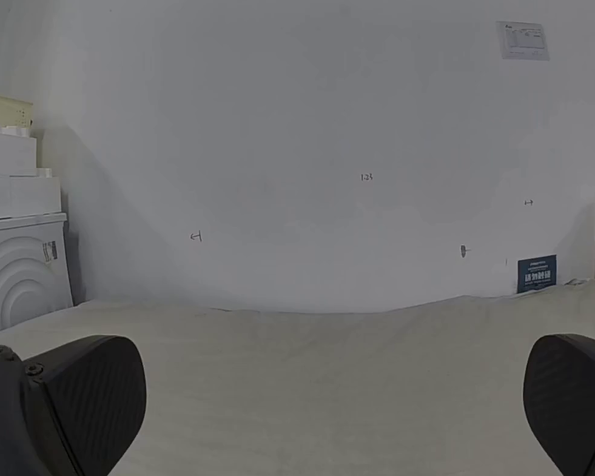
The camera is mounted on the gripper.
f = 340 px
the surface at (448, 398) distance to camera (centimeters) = 60.1
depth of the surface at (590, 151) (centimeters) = 99.4
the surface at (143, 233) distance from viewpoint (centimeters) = 133.2
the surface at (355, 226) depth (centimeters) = 118.9
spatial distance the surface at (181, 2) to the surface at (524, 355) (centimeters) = 171.1
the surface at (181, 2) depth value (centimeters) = 116.3
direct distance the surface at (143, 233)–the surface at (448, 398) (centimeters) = 121.6
